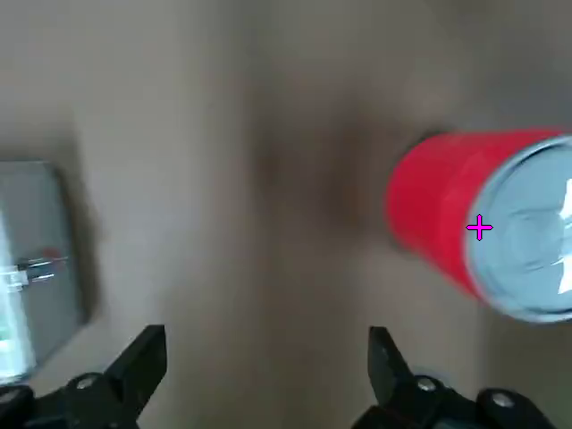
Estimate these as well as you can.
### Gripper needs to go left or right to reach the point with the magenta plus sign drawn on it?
right

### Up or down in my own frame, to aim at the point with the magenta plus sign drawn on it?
up

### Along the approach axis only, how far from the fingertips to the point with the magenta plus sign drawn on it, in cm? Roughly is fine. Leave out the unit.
15

